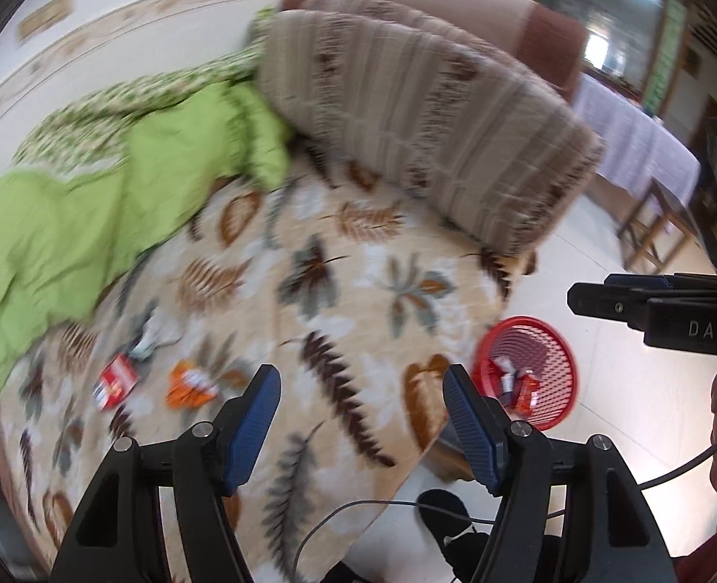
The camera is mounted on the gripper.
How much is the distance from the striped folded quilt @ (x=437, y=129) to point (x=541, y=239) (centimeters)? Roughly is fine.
28 cm

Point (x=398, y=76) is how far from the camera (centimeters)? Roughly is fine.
44 cm

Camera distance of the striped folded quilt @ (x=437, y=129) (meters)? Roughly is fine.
0.47 m

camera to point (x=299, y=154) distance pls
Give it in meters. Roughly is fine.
0.76 m

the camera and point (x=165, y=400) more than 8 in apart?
yep

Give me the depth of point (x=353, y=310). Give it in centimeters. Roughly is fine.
49 cm

